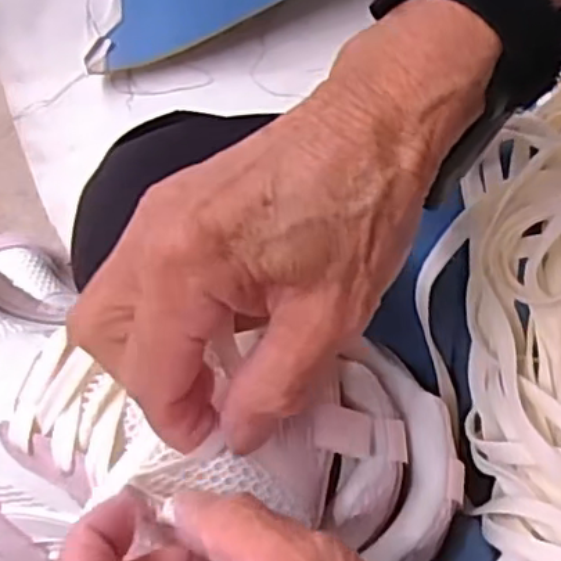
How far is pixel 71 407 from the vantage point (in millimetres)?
284

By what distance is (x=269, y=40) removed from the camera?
0.94 meters

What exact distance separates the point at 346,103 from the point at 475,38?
0.04 meters

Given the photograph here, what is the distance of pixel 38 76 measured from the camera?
97.9cm

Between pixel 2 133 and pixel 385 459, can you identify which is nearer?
pixel 385 459

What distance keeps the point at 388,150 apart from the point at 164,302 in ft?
0.24

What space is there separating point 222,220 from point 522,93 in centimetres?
10.3

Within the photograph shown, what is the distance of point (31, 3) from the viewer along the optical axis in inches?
39.54

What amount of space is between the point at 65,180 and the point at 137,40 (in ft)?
0.72

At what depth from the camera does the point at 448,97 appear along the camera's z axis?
21.8 cm

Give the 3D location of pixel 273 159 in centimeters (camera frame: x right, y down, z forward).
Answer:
(-0.2, -3.4, 22.0)

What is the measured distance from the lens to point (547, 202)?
0.31 m

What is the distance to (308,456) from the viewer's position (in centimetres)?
28.6

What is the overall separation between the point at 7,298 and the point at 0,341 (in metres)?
0.04

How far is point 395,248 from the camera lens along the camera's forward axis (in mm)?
226

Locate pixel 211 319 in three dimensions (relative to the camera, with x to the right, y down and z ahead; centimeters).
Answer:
(-1.9, 1.0, 22.0)

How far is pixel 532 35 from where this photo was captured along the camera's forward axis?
229 mm

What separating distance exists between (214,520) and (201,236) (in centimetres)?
8.4

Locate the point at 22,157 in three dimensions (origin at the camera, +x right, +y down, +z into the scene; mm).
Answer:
(-295, -144, 920)
